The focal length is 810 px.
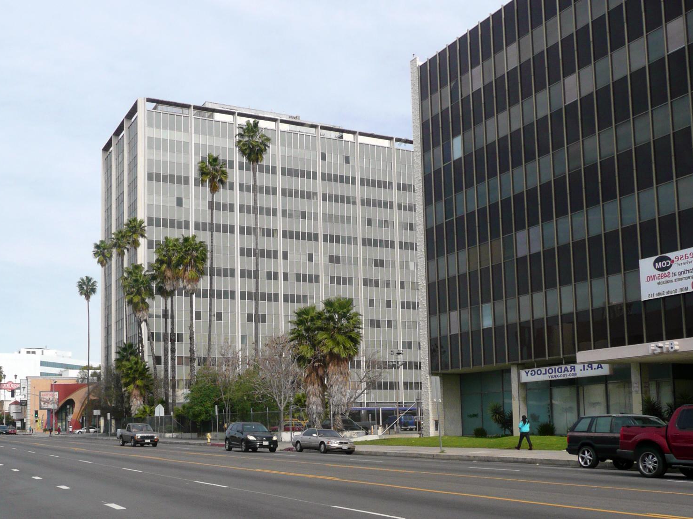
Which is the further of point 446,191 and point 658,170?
point 446,191

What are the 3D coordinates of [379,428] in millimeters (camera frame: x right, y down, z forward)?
(2847, 14432, 68556)

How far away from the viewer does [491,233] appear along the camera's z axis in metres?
48.9

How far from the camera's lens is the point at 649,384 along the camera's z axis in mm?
39653

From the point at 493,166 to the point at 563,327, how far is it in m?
11.4

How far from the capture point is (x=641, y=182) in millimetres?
38686

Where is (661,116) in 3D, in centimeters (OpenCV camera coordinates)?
(1479, -673, 3778)

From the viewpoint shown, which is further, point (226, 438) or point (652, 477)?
point (226, 438)

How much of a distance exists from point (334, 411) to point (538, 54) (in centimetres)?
2605

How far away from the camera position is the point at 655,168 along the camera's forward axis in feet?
124

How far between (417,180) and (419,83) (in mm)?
6949

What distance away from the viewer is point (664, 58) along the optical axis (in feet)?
124

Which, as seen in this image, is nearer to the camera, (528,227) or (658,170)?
(658,170)

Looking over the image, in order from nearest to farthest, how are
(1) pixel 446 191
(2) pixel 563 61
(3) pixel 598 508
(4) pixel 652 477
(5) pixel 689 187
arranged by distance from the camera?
1. (3) pixel 598 508
2. (4) pixel 652 477
3. (5) pixel 689 187
4. (2) pixel 563 61
5. (1) pixel 446 191

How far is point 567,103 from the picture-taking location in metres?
43.8

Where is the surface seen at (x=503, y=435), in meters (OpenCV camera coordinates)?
(9.41, 10.57, 48.45)

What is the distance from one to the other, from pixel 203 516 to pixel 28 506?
4.83m

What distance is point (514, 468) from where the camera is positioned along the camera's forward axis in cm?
2685

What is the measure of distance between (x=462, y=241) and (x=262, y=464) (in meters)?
24.9

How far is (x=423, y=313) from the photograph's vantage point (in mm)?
54644

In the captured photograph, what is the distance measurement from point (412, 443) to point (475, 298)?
9.78 meters

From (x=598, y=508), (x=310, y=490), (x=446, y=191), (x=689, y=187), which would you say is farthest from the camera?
(x=446, y=191)

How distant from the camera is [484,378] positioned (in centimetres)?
5139
